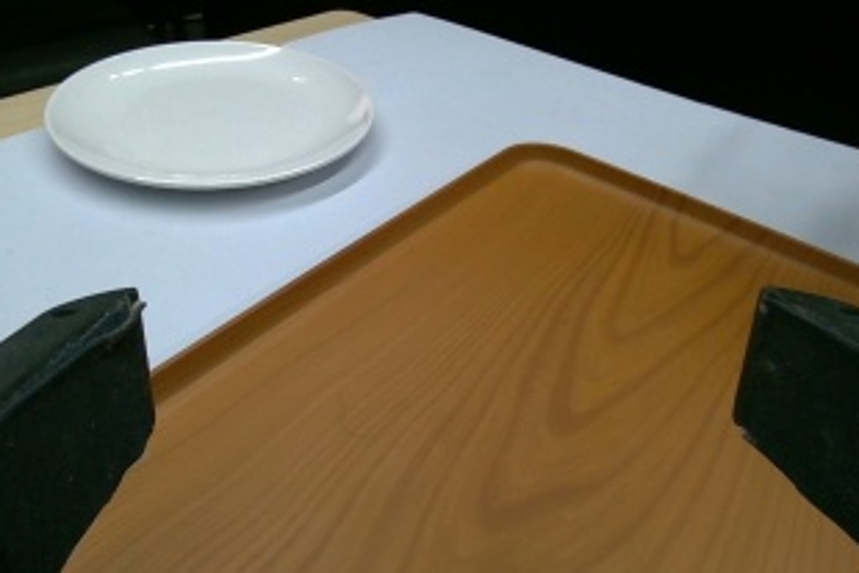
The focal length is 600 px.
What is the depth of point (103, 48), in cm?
100.2
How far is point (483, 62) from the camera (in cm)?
52.4
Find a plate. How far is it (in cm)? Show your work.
Position in the image: (209, 114)
Edge pixels: (45, 114), (372, 114)
Apparent size = 372 - 45 = 327 px
True size ≈ 19.5 cm
Distance = focal length * true size / apparent size = 600 * 19.5 / 327 = 35.8 cm
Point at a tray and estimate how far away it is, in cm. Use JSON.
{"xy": [447, 463], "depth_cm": 21.5}
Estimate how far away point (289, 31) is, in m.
0.575
